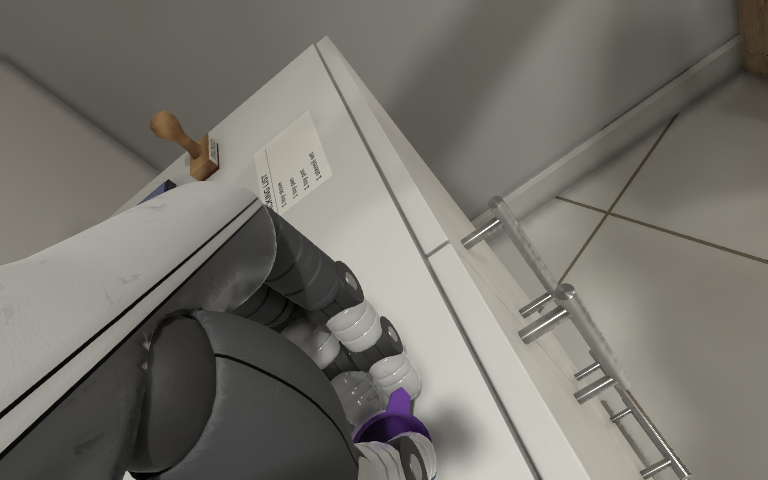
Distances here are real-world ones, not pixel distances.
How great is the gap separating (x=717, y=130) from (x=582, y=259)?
0.428 metres

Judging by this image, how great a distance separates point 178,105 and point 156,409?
87.7cm

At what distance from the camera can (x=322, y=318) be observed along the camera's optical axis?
0.215m

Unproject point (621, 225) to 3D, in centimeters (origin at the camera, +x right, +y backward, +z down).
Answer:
(55.1, -111.7, -3.4)

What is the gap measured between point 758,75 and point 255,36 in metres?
1.141

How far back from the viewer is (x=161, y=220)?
0.118m

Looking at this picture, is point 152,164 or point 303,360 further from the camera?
point 152,164

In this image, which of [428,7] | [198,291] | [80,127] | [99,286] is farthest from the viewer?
[428,7]

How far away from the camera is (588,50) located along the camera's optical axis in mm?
1023

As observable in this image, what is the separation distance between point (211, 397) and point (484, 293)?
0.680 ft

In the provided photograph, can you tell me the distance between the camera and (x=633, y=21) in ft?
3.309

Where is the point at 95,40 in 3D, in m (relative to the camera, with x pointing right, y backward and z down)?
(-0.455, -0.759, -0.315)

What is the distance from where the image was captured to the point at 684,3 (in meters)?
1.015

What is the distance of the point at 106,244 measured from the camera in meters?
0.100

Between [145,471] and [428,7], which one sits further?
[428,7]

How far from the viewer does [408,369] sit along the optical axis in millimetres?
232

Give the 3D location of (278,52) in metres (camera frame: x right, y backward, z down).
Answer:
(-0.186, -0.848, -0.331)

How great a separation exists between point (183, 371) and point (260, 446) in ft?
0.077

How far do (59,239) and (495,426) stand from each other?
618mm

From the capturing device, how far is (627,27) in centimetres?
101.4

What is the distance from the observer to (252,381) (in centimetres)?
10.1

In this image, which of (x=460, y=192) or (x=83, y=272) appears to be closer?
(x=83, y=272)

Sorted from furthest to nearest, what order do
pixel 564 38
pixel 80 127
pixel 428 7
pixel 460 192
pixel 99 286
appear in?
pixel 460 192, pixel 564 38, pixel 428 7, pixel 80 127, pixel 99 286
